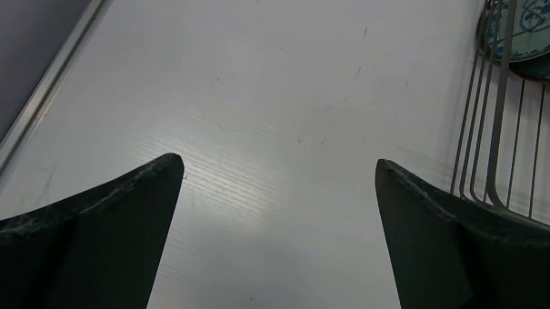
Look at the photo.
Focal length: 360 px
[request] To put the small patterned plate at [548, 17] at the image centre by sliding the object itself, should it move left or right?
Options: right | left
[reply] left
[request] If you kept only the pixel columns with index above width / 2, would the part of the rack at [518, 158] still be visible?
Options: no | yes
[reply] yes
